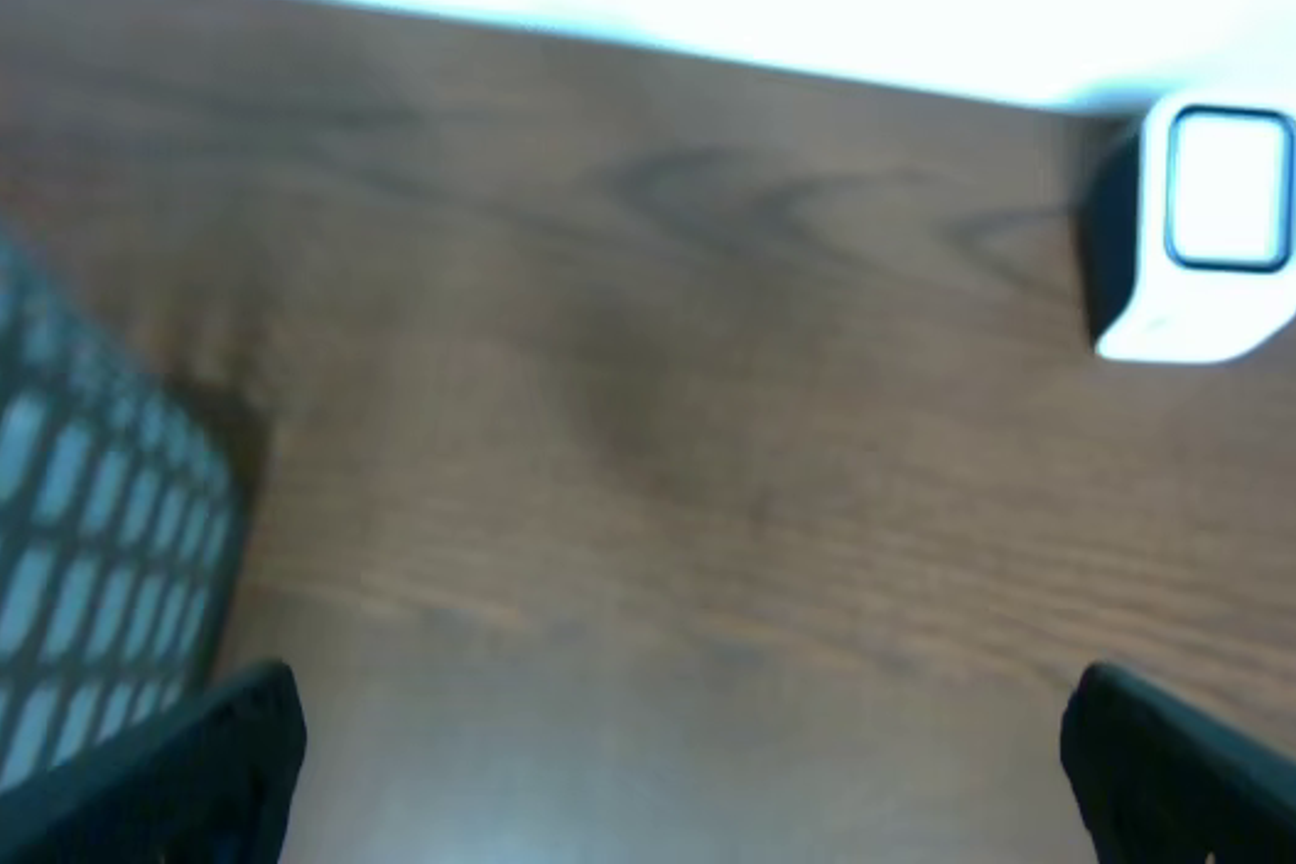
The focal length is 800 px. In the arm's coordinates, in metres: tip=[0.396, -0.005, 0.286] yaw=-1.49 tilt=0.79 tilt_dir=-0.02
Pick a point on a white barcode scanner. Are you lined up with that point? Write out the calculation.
White barcode scanner: pixel (1196, 217)
Going straight down, the gripper lands at: (610, 699)
Offset right in the picture: about 0.280 m
Offset up in the picture: about 0.231 m
Picture right, in the arm's axes = (cos(yaw), sin(yaw)) = (cos(-1.49), sin(-1.49)) = (0.081, -0.997)
Picture up, in the arm's axes = (-sin(yaw), cos(yaw)) = (0.997, 0.081)
Move = offset right * picture right + offset up * picture up = 0.280 * (0.081, -0.997) + 0.231 * (0.997, 0.081) = (0.253, -0.260) m
New position = tip + move = (0.396, -0.005) + (0.253, -0.260) = (0.649, -0.265) m
Distance to move = sqrt(0.253^2 + (-0.260)^2) = 0.363 m
Lined up (within 0.02 m)? 0.363 >= 0.02, so no
